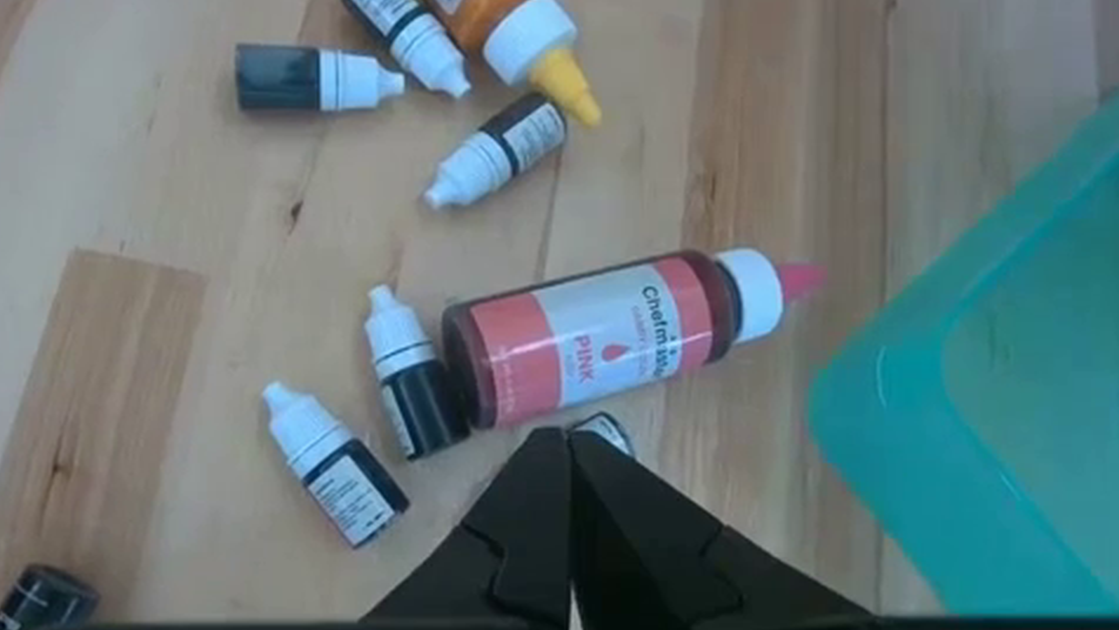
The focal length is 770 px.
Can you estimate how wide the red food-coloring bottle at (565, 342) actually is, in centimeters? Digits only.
3.2

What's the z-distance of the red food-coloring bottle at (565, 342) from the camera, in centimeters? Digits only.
19.9

